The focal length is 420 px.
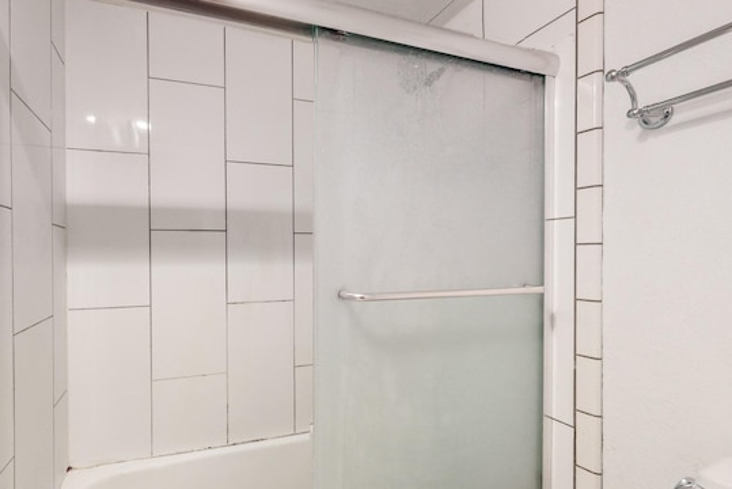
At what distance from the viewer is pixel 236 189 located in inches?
62.9

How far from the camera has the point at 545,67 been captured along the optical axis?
3.66ft

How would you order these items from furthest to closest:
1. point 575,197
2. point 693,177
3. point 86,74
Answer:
point 86,74, point 575,197, point 693,177

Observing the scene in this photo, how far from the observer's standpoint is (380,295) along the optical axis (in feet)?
2.99

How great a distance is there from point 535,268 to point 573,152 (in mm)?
311

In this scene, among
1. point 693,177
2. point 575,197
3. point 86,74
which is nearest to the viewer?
point 693,177

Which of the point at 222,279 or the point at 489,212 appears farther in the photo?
the point at 222,279

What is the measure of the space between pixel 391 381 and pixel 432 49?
77 centimetres

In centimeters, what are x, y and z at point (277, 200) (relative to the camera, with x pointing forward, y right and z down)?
(167, -35, -17)

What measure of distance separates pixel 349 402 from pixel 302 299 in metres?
0.83

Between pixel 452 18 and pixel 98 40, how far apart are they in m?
1.22

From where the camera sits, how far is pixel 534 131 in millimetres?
1166

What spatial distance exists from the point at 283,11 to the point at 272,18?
30mm

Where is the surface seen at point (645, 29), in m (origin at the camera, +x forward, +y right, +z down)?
(0.93, 0.59, -0.46)

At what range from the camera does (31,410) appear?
102 cm

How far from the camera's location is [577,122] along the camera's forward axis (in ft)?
3.52

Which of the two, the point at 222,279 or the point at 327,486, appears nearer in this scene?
the point at 327,486

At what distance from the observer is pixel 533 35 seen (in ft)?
3.96

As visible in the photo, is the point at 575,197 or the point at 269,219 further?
the point at 269,219

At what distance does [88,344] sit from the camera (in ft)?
4.56

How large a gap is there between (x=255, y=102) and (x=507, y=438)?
143 centimetres

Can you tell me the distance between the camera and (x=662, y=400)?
88 centimetres

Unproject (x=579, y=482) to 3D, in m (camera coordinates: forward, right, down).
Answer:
(1.04, 0.52, 0.59)
